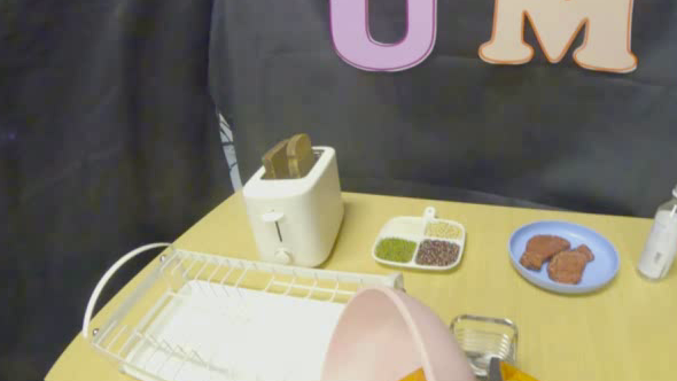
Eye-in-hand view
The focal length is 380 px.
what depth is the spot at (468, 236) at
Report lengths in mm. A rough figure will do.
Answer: 678 millimetres
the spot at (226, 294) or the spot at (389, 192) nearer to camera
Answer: the spot at (226, 294)
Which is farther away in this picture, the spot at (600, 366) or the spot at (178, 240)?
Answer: the spot at (178, 240)
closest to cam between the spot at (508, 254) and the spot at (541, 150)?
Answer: the spot at (508, 254)
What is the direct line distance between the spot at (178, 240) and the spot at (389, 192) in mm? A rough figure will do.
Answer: 547 millimetres
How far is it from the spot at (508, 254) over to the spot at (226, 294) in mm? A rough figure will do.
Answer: 480 millimetres
